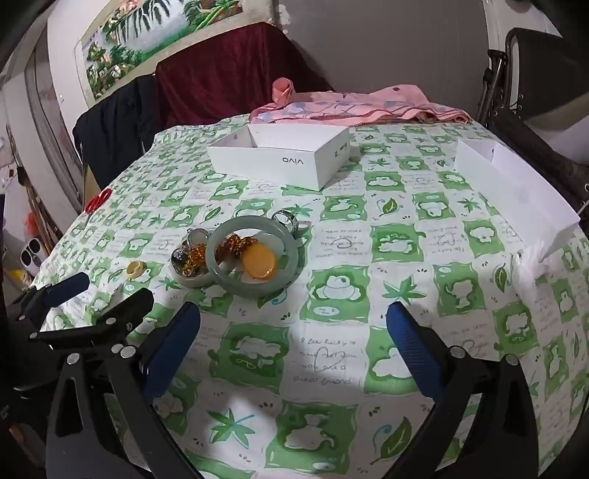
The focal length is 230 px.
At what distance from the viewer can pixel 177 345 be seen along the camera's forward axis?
0.079m

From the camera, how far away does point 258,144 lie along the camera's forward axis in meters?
0.366

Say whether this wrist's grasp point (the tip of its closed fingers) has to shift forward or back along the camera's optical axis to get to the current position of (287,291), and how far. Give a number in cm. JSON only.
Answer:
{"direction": "forward", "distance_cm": 2.7}

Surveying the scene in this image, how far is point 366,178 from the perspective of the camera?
0.806 feet

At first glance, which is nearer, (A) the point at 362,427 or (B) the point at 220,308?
(A) the point at 362,427

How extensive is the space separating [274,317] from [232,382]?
5.1 cm

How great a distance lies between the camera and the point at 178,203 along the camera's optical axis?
27.9 cm

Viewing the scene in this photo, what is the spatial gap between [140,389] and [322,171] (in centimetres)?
23.6

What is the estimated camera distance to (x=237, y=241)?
0.175 meters

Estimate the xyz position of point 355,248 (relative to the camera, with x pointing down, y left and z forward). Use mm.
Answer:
(4, -49, 175)

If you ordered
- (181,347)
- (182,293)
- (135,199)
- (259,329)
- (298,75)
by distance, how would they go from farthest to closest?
(298,75) > (135,199) > (182,293) > (259,329) > (181,347)

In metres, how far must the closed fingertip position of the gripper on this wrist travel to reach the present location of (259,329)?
0.031

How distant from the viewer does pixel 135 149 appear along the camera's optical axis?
743mm

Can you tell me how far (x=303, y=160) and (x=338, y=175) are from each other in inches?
2.20

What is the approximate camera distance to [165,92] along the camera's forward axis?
0.541m

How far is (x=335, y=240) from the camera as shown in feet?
0.605

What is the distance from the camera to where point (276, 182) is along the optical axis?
0.879 feet

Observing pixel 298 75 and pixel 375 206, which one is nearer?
pixel 375 206

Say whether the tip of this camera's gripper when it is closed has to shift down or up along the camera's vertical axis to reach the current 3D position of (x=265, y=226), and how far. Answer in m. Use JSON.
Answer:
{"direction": "up", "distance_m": 0.049}

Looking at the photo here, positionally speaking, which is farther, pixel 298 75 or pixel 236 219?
pixel 298 75

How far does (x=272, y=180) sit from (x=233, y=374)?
0.717 feet

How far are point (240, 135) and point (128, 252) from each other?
0.252 m

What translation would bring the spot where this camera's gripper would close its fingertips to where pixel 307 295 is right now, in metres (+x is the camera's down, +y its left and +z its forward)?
(0.000, -0.009, 0.023)

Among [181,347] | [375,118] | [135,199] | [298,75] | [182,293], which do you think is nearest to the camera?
[181,347]

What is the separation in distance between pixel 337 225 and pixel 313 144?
0.552 ft

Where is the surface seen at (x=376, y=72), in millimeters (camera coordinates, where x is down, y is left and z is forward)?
(-576, -282, 570)

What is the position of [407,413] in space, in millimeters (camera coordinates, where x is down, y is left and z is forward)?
(92, -62, 84)
